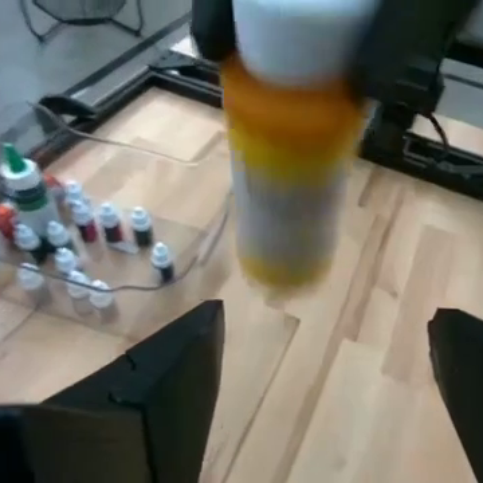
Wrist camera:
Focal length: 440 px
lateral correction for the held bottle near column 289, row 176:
Left by 11 mm.
